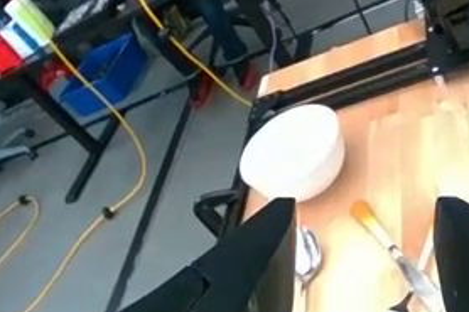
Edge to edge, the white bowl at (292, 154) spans one hundred forty-two millimetres.
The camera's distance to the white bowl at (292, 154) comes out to seven hundred sixty-two millimetres.
